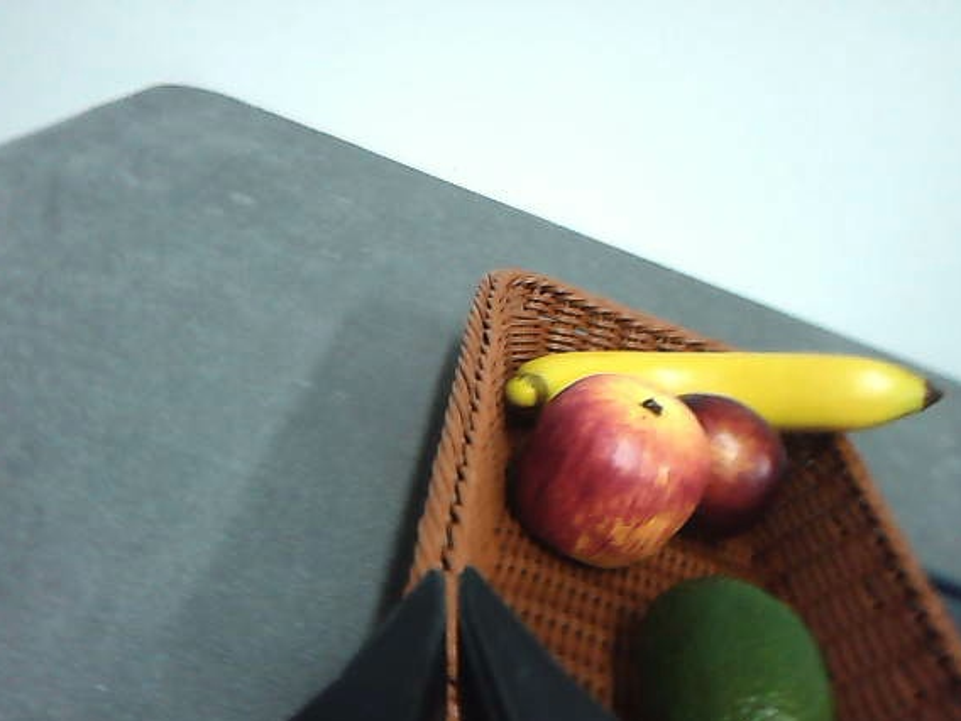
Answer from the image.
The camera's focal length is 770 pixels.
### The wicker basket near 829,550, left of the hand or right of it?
right

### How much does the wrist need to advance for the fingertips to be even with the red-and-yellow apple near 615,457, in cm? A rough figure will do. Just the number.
15

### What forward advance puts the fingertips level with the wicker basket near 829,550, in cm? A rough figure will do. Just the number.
19

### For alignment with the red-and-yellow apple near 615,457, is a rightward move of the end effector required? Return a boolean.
true

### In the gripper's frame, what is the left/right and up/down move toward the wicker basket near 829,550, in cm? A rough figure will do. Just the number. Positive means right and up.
(16, -10)

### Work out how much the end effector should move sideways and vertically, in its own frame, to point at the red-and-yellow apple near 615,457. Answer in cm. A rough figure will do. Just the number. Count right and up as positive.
(6, -4)

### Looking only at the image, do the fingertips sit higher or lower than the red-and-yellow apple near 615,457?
lower

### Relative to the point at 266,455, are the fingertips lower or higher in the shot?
lower

